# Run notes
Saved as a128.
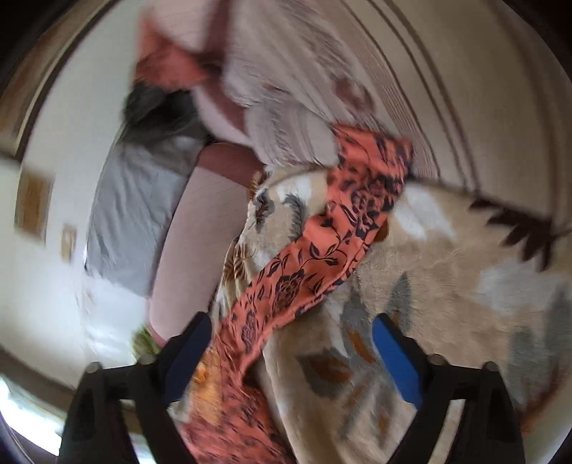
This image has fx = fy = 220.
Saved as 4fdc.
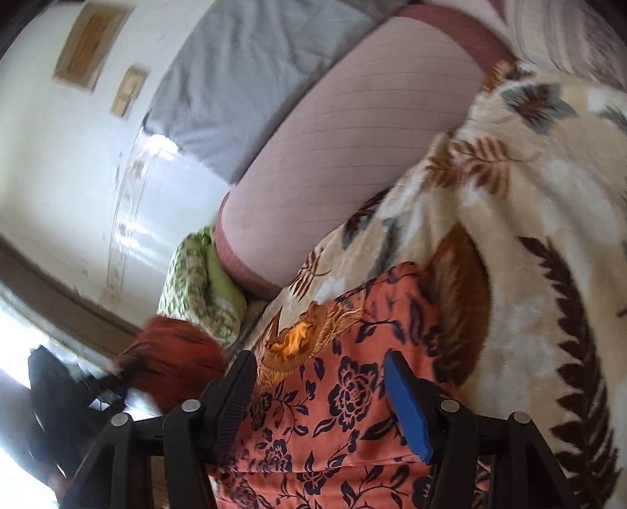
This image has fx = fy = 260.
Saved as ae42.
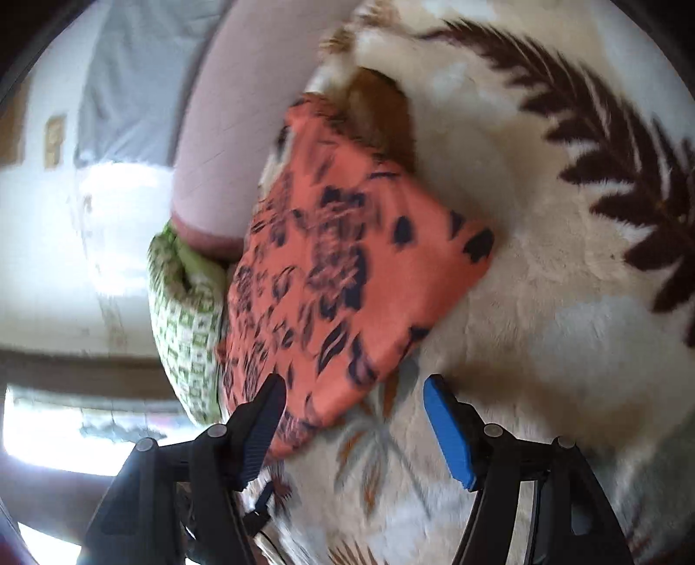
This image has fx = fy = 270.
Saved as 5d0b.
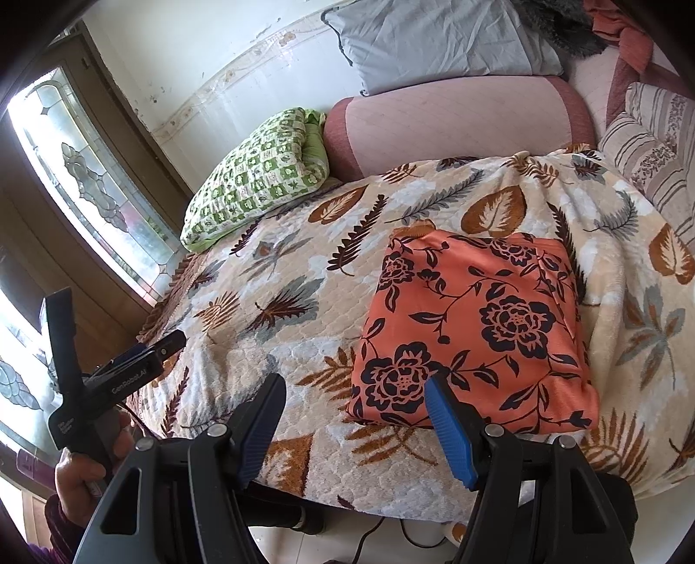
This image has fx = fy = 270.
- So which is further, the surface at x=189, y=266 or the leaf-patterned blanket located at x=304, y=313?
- the surface at x=189, y=266
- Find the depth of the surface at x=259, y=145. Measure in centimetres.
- 63.0 centimetres
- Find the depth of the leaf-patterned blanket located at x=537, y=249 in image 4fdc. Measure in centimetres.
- 16.1 centimetres
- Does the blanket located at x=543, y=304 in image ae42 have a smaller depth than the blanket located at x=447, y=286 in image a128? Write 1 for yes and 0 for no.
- 1
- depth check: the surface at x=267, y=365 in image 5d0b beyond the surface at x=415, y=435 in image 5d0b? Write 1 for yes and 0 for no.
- 1
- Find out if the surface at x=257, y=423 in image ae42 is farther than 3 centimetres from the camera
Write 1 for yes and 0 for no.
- 1
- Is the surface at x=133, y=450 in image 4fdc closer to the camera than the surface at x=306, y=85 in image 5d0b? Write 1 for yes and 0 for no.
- 1
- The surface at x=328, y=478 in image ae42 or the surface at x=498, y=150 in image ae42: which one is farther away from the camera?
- the surface at x=328, y=478 in image ae42
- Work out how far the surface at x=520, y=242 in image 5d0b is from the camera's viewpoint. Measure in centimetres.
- 30.5 centimetres
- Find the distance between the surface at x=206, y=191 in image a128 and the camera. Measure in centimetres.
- 61.1 centimetres
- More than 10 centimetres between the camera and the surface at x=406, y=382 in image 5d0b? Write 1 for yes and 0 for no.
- 1
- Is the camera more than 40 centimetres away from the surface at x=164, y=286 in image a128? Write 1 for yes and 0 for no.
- 1
